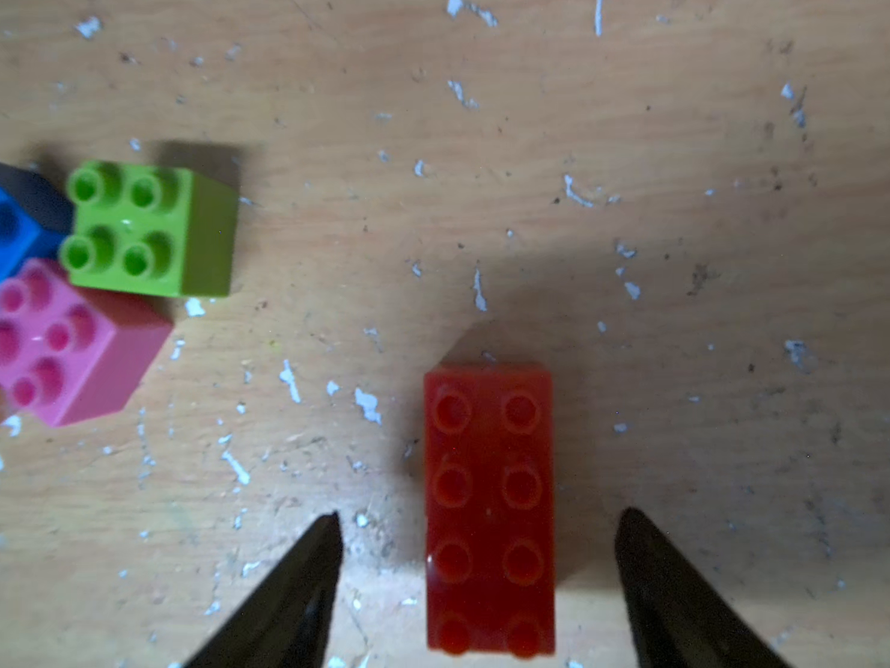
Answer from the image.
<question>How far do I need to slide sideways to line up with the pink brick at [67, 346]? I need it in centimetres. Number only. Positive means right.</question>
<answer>-10.6</answer>
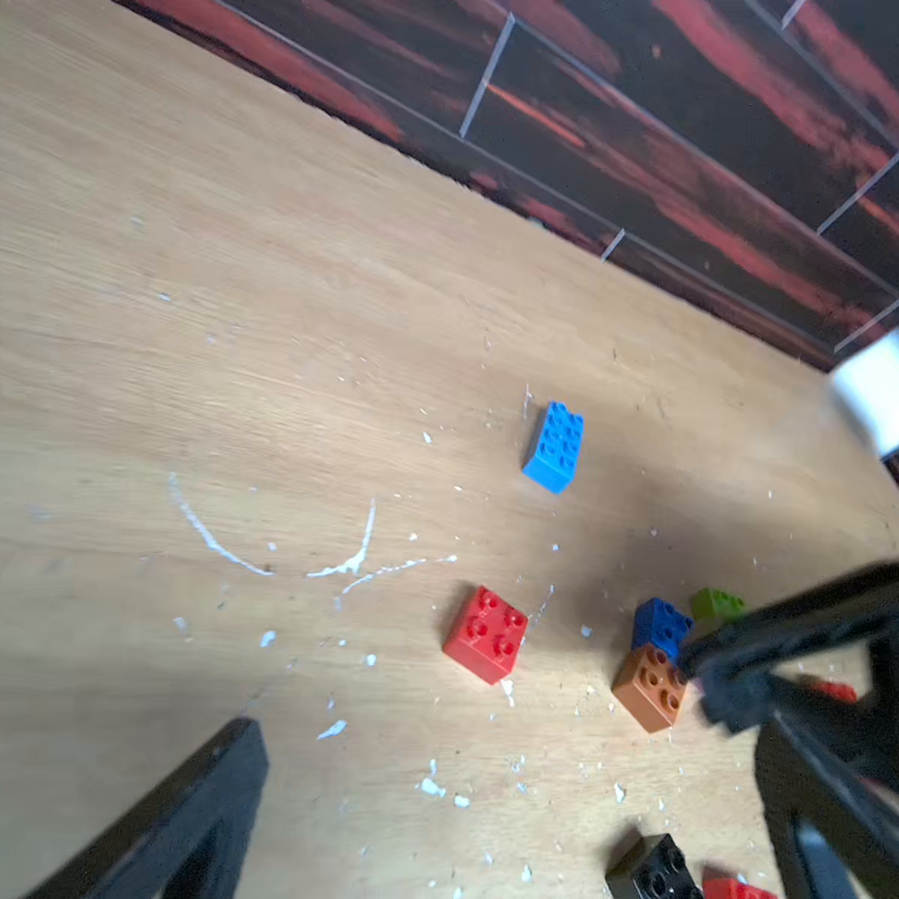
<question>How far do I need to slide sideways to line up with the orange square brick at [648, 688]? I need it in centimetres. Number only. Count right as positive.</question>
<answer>+8.3</answer>
